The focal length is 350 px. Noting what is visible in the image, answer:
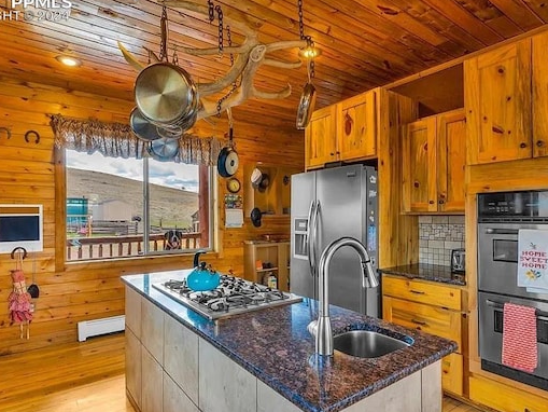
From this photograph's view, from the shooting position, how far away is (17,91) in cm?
352

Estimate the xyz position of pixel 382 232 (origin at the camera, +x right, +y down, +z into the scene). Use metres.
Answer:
(0.93, 0.23, 2.99)

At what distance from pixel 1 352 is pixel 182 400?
281 cm

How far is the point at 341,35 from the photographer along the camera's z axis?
268cm

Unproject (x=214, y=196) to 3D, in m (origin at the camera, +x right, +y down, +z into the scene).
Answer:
(-0.79, -0.12, 4.77)

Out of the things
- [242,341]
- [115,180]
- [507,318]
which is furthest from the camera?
[115,180]

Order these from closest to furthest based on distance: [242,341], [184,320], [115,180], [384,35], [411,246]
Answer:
[242,341]
[184,320]
[384,35]
[411,246]
[115,180]

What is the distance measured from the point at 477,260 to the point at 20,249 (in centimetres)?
394

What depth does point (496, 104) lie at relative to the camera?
2.28 meters

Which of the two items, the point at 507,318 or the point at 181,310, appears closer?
the point at 181,310

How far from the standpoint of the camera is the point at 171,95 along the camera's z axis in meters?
1.63

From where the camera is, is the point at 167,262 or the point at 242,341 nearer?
the point at 242,341

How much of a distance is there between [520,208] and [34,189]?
4.13 m

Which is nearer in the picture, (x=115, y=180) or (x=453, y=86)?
(x=453, y=86)

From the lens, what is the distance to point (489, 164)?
7.63 ft

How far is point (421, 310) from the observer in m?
2.62

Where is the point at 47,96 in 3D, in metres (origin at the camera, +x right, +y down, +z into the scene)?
(-2.28, -1.10, 3.66)

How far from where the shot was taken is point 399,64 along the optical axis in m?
3.17

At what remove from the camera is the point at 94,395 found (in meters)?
2.64

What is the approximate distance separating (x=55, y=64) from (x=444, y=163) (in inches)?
135

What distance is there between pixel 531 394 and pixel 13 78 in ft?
16.0

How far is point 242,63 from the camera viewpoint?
1.75 m

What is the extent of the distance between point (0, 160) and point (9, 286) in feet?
3.93
